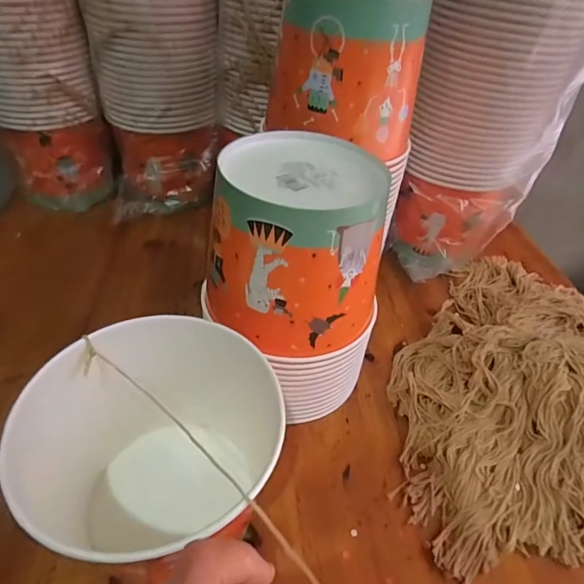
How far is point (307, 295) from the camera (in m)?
0.319
